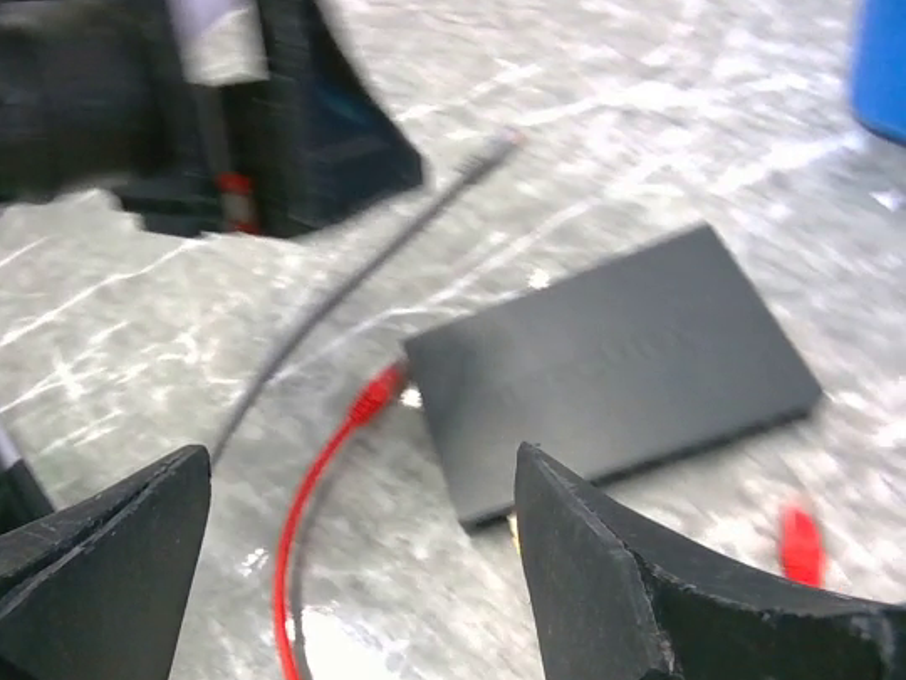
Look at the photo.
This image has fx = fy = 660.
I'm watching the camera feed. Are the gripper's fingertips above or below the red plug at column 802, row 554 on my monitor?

above

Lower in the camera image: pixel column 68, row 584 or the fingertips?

pixel column 68, row 584

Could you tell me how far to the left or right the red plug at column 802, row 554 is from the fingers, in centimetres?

right by 16.9 cm

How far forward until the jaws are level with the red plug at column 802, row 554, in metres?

0.032 m

